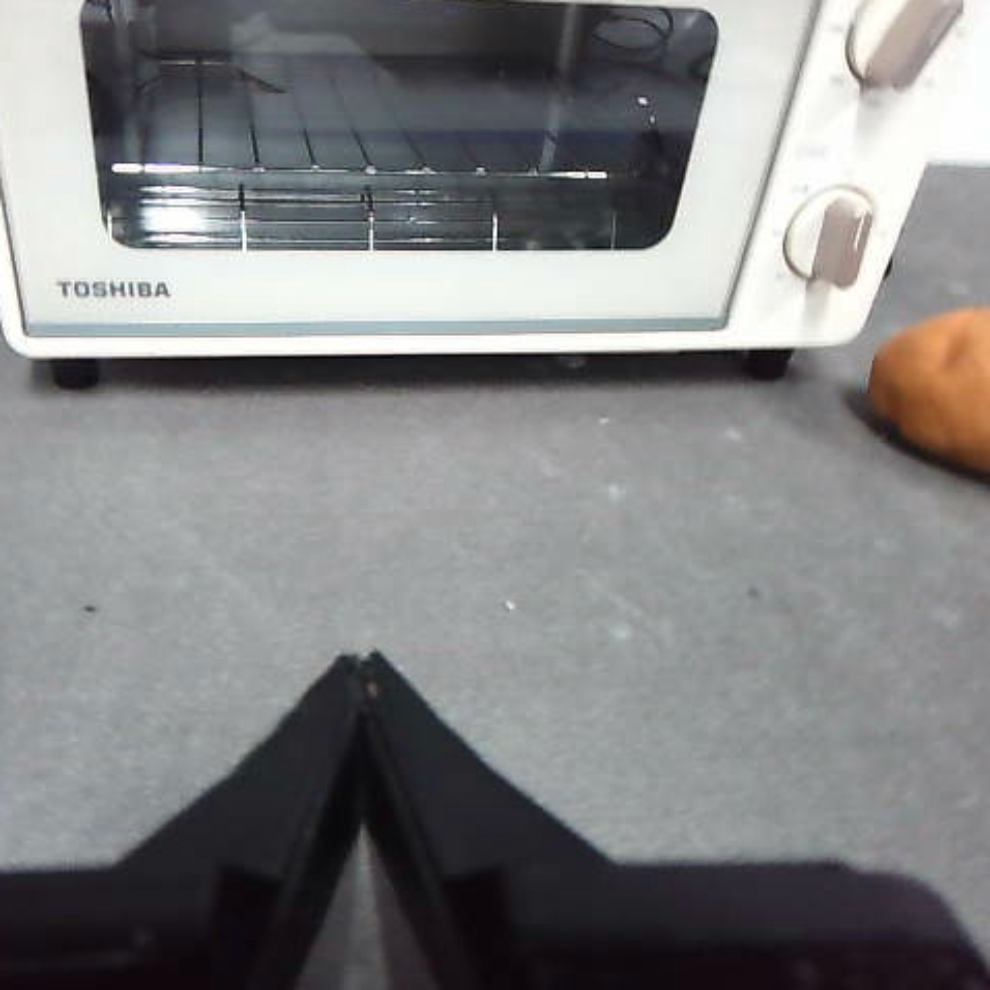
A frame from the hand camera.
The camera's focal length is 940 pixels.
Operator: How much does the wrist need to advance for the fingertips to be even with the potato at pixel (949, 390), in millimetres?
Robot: 256 millimetres.
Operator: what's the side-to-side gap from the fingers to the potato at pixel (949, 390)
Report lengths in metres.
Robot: Right by 0.230 metres.
